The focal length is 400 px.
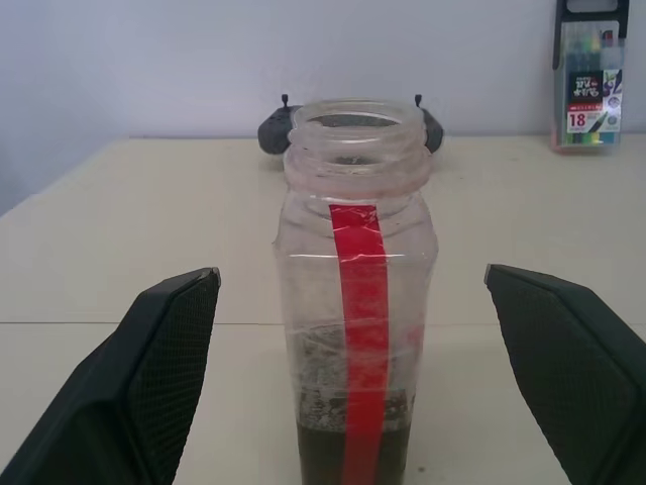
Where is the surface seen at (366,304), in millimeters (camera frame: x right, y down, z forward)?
(12, 17, 109)

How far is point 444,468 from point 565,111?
1.677ft

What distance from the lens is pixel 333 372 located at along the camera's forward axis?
0.396ft

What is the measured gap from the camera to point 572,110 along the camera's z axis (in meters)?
0.509

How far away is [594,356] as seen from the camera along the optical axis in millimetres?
63

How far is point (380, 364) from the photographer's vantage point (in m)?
0.117

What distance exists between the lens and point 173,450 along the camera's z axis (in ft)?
0.227

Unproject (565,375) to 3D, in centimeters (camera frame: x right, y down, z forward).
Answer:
(4.3, 2.3, 7.0)

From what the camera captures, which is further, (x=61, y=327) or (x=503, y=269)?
(x=61, y=327)

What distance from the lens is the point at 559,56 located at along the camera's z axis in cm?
51.7

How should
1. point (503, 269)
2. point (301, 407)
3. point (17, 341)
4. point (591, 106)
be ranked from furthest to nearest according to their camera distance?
point (591, 106) → point (17, 341) → point (301, 407) → point (503, 269)

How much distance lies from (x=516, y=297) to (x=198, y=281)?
0.071 m

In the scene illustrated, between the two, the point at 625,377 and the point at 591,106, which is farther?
the point at 591,106

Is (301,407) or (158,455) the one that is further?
(301,407)

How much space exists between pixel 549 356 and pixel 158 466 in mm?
72

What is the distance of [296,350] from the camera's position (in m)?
0.125

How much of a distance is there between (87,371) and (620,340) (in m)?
0.083

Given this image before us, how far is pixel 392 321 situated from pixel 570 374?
0.163 feet

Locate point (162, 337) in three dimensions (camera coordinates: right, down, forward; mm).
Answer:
(-27, 16, 67)

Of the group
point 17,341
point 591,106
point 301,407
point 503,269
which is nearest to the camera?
point 503,269

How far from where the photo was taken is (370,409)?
4.97 inches

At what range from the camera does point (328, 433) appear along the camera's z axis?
0.437 feet
